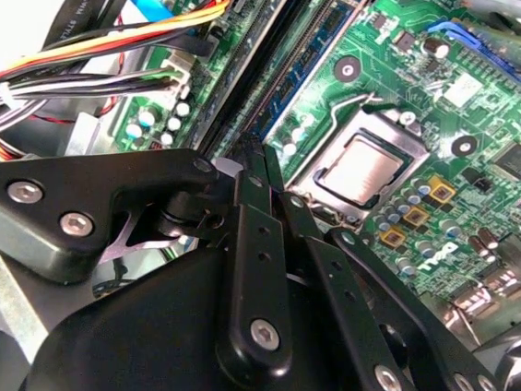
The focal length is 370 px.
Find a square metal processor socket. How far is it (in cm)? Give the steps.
Position in the image: (366, 168)
Opposite edges: (341, 195), (381, 148)
Apparent size = √((381 − 341)² + (195 − 148)²) = 62 px
Actual size ≈ 3.2 cm
Depth = focal length × actual size ÷ apparent size = 370 × 3.2 ÷ 62 = 19.1 cm
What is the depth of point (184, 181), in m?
0.109
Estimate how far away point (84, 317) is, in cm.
6.2
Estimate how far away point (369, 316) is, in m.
0.083
